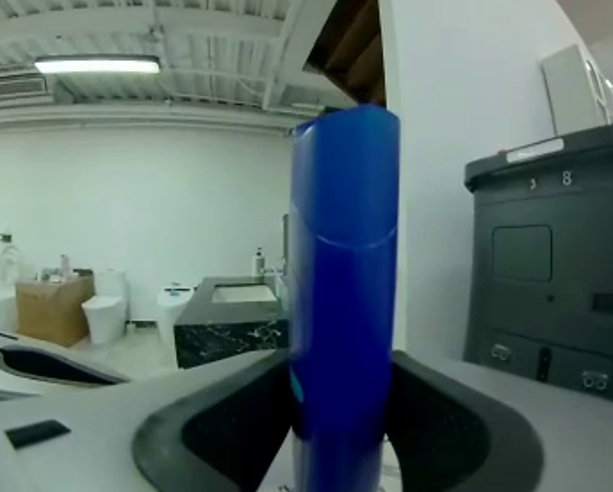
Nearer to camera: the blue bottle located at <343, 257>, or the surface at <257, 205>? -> blue bottle located at <343, 257>
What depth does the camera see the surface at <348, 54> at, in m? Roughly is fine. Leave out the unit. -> 1.92
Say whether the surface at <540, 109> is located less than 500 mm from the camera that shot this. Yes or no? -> No.
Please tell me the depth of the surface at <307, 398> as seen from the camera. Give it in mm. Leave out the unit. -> 79
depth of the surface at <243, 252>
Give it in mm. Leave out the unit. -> 3339
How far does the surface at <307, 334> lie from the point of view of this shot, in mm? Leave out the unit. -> 77
